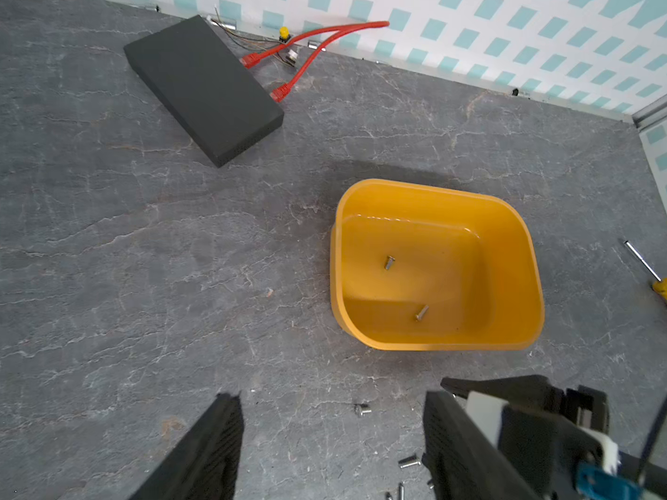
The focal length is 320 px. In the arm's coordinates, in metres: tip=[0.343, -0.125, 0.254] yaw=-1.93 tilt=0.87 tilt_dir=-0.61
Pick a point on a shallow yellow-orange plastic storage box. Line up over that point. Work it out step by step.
Shallow yellow-orange plastic storage box: at (453, 238)
Going straight down, the gripper lands at: (261, 378)
Error right in the picture: about 0.242 m
Error up in the picture: about 0.158 m
Picture right, in the arm's axes = (cos(yaw), sin(yaw)) = (cos(-1.93), sin(-1.93)) = (-0.352, -0.936)
Picture up, in the arm's axes = (-sin(yaw), cos(yaw)) = (0.936, -0.352)
Move = error right * picture right + error up * picture up = 0.242 * (-0.352, -0.936) + 0.158 * (0.936, -0.352) = (0.063, -0.282) m
Target = tip + move = (0.343, -0.125) + (0.063, -0.282) = (0.406, -0.407) m
Length of the move = sqrt(0.063^2 + (-0.282)^2) = 0.289 m
Lined up before moving (within 0.02 m)? 0.289 >= 0.02, so no
